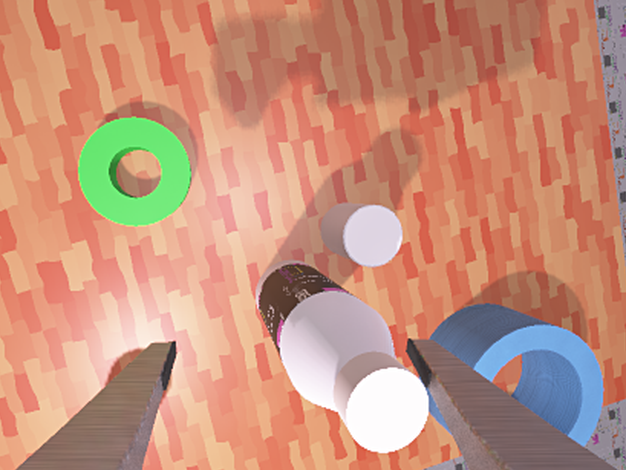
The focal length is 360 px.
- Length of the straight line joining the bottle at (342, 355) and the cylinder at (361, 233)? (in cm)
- Around 9.8 centimetres.
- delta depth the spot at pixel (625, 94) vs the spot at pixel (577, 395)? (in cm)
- About 111.6 centimetres.
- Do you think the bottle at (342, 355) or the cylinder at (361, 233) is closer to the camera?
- The bottle is closer to the camera.
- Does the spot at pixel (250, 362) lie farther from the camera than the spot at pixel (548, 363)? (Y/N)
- N
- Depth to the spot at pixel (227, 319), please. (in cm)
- It's about 25.5 centimetres away.
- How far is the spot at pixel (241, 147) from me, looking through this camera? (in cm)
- Somewhere near 24.4 centimetres.
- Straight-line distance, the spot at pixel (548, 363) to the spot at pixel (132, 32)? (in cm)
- Somewhere around 38.2 centimetres.
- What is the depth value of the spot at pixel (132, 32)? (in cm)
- Somewhere near 21.3 centimetres.
